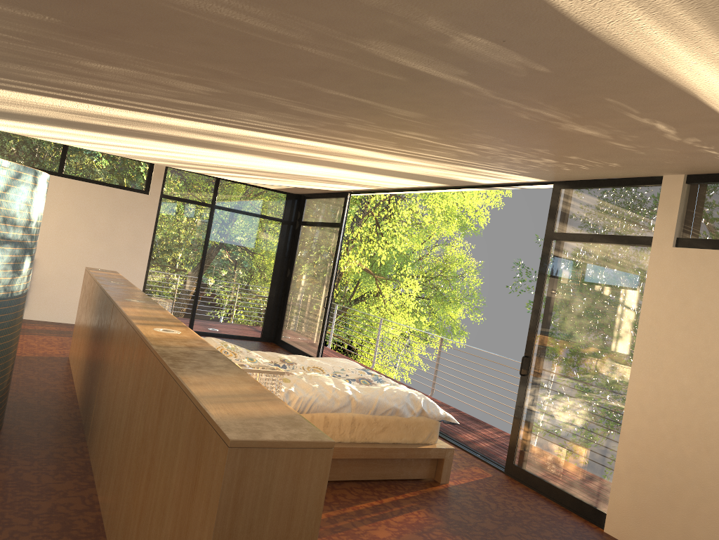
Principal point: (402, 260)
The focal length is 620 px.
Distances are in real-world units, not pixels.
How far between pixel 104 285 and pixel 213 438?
3.81 meters

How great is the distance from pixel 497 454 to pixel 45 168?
7.03m

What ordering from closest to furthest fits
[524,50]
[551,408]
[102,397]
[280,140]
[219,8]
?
1. [219,8]
2. [524,50]
3. [280,140]
4. [102,397]
5. [551,408]

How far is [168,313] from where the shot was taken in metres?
3.97

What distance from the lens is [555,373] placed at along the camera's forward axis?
488 centimetres

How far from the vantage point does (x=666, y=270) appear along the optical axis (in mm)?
4145

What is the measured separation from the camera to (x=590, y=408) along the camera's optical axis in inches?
179

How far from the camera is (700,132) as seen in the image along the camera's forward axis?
2.44 metres

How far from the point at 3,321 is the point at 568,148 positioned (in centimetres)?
346

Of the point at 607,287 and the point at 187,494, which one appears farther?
the point at 607,287

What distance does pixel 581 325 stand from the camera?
15.5ft

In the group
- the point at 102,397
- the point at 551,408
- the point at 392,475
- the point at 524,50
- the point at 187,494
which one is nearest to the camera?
the point at 524,50

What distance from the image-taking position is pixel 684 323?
3.97 m

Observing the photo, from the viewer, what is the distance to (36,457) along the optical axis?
3.77 metres

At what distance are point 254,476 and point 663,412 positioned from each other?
3.14 meters

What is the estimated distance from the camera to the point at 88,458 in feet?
12.8

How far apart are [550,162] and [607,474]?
87.1 inches

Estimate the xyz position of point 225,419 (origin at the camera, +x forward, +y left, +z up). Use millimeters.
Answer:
(1826, 522, -466)

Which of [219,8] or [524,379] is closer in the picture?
[219,8]

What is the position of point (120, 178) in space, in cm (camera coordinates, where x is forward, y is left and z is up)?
(892, 406, 117)

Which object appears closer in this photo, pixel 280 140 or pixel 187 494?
pixel 187 494

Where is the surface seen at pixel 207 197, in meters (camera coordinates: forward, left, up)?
(9.58, 3.01, 0.97)

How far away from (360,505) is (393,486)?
499 mm
